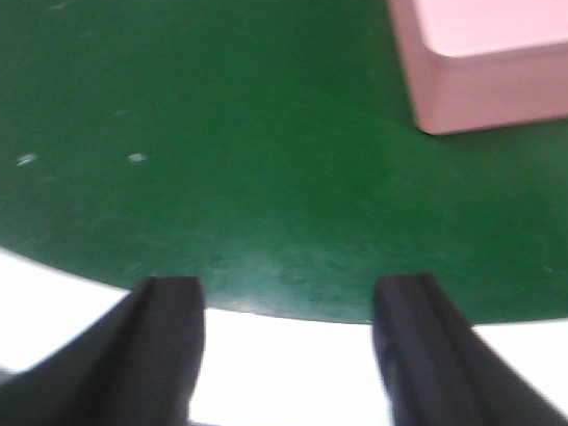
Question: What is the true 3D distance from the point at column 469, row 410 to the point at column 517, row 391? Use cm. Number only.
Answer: 0.9

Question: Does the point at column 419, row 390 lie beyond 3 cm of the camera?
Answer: Yes.

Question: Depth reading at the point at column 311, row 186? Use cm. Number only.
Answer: 36.6

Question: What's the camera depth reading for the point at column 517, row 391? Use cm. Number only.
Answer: 7.5

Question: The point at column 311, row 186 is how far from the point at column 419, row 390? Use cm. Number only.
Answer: 29.1

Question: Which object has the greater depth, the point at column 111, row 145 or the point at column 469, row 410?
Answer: point at column 111, row 145

